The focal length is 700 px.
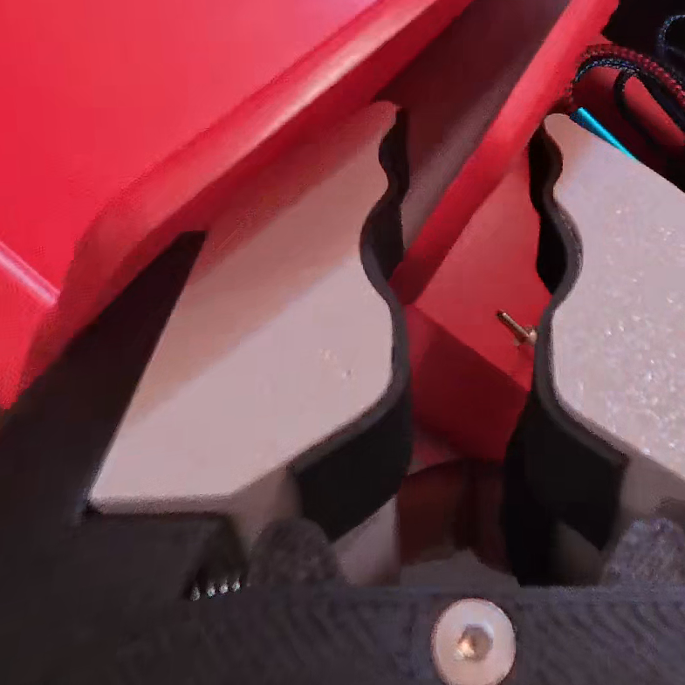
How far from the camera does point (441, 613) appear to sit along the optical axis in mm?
58

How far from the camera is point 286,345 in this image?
8.3 centimetres

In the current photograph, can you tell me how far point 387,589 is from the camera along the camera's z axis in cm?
6.0

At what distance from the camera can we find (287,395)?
3.10 inches

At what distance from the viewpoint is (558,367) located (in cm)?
7.6

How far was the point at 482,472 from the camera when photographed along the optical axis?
179 millimetres

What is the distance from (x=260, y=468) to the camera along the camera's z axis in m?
0.073
